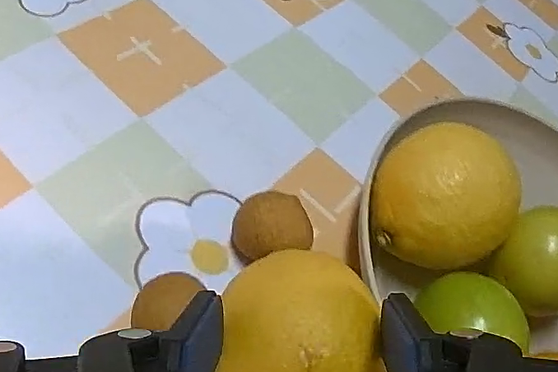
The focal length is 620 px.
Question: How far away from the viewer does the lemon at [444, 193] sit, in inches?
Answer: approximately 8.6 in

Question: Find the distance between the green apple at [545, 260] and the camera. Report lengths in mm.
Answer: approximately 229 mm

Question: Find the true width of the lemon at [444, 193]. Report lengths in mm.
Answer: approximately 57 mm

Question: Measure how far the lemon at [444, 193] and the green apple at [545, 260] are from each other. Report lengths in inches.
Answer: approximately 2.1 in

